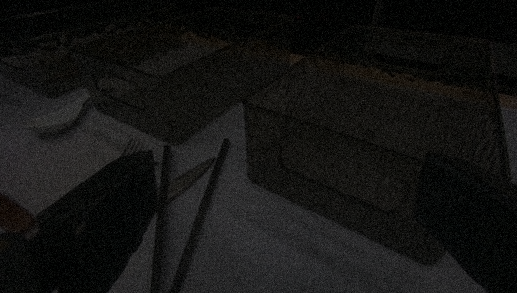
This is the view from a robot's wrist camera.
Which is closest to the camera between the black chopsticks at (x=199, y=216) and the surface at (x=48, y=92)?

The black chopsticks at (x=199, y=216).

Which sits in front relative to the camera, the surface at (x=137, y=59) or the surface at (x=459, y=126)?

The surface at (x=459, y=126).

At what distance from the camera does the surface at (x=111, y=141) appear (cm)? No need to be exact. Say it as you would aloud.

Twenty-eight centimetres.

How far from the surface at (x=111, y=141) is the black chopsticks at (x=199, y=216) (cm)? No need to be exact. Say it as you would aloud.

Fifteen centimetres.

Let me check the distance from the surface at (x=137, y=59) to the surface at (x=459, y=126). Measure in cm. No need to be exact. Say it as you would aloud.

Forty centimetres.

